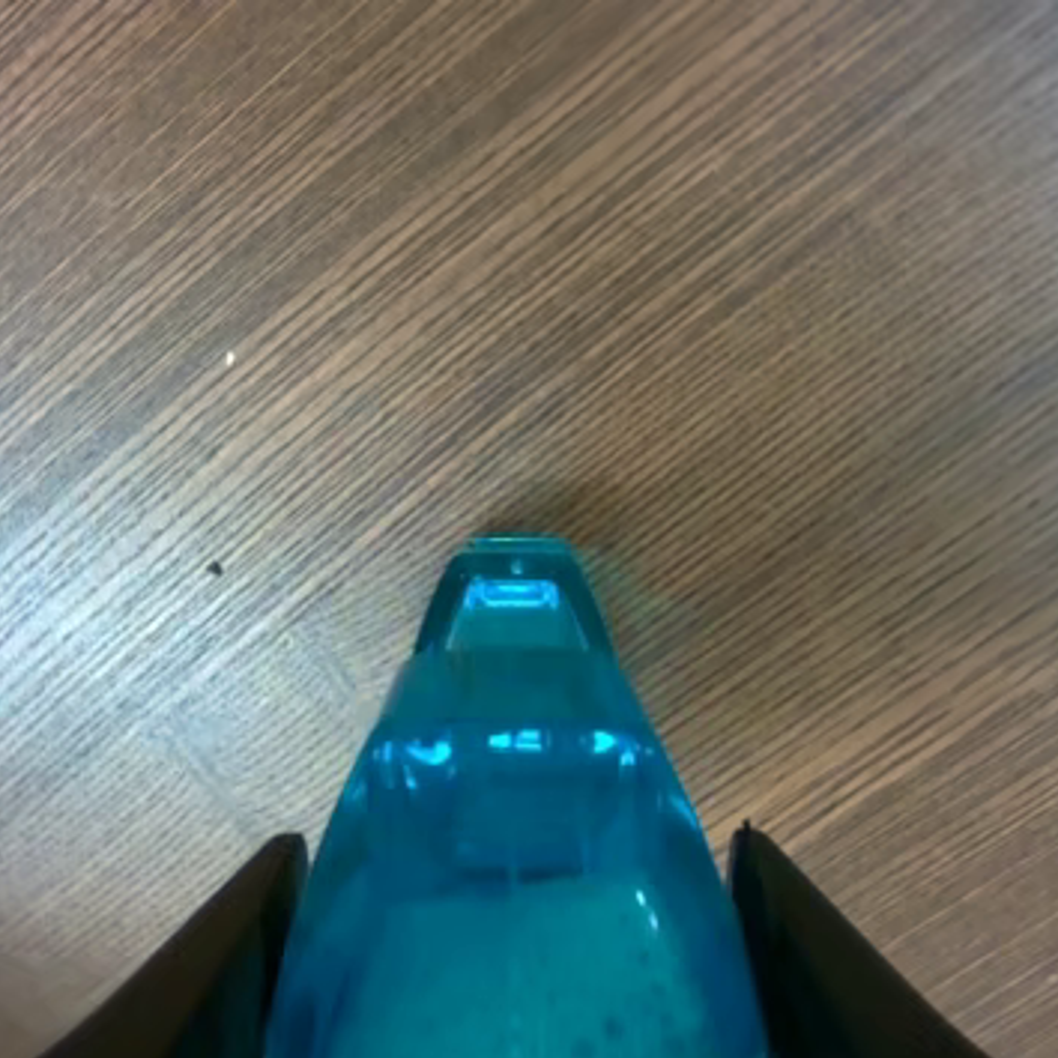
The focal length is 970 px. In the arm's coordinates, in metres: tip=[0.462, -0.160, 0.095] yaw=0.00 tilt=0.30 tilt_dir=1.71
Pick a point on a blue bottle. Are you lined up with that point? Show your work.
Blue bottle: at (512, 936)
Spot straight below the gripper: (514, 883)
Error right in the image ≈ 0.000 m
Error up in the image ≈ 0.006 m, after correcting for the viewing angle (in raw pixels, the point is below the landing spot)
Image right, in the arm's axes = (cos(yaw), sin(yaw)) = (cos(0.00), sin(0.00)) = (1.000, 0.000)
Image up, in the arm's axes = (-sin(yaw), cos(yaw)) = (0.000, 1.000)
Move = error right × image right + error up × image up = 0.000 × (1.000, 0.000) + 0.006 × (0.000, 1.000) = (0.000, 0.006) m
Target = tip + move = (0.462, -0.160) + (0.000, 0.006) = (0.462, -0.154) m
Distance to move = √(0.000² + 0.006²) = 0.006 m
Lined up (within 0.02 m)? 0.006 < 0.02, so yes
